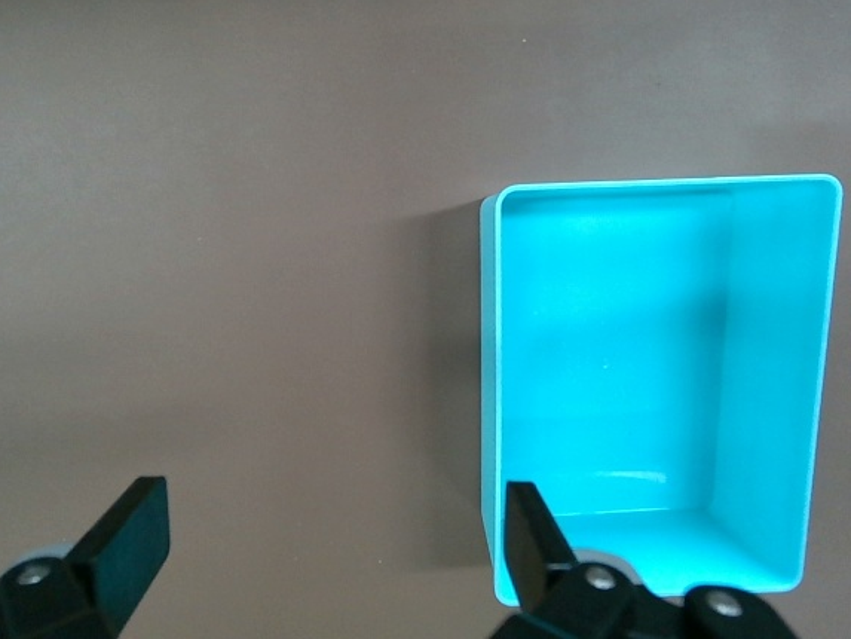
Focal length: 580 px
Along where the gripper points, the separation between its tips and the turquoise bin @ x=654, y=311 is 0.339 m.
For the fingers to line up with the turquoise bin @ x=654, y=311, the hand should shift 0.256 m right.
